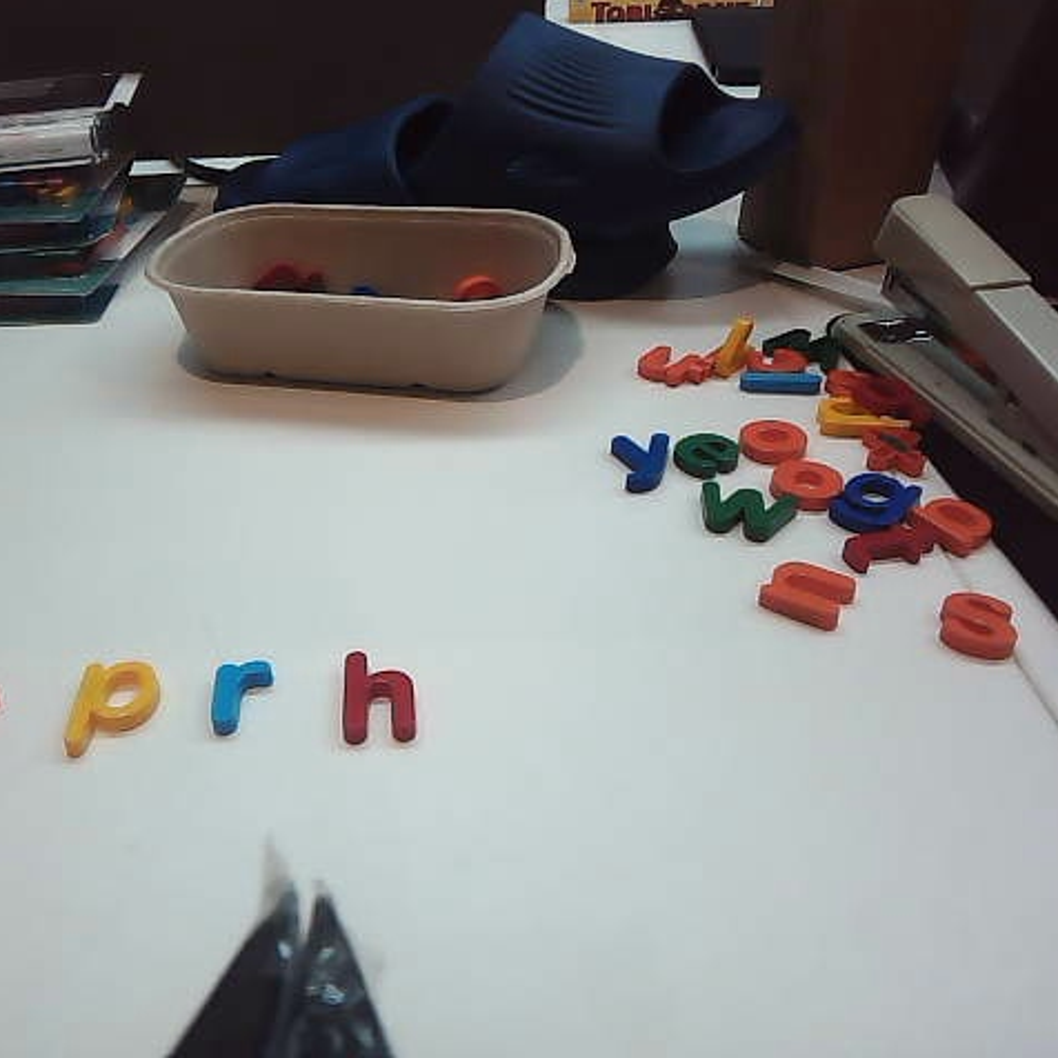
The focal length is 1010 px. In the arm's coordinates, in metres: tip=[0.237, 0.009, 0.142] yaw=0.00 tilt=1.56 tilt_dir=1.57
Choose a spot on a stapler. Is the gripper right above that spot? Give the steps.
Stapler: pixel (983, 325)
Going straight down, the gripper lands: below the image
Offset right in the image ≈ 0.214 m
Offset up in the image ≈ 0.297 m
Image right, in the arm's axes = (cos(yaw), sin(yaw)) = (cos(0.00), sin(0.00)) = (1.000, 0.000)
Image up, in the arm's axes = (-sin(yaw), cos(yaw)) = (0.000, 1.000)
Move = offset right × image right + offset up × image up = 0.214 × (1.000, 0.000) + 0.297 × (0.000, 1.000) = (0.214, 0.297) m
New position = tip + move = (0.237, 0.009) + (0.214, 0.297) = (0.451, 0.306) m
Distance to move = √(0.214² + 0.297²) = 0.366 m
Lined up (within 0.02 m)? 0.366 ≥ 0.02, so no
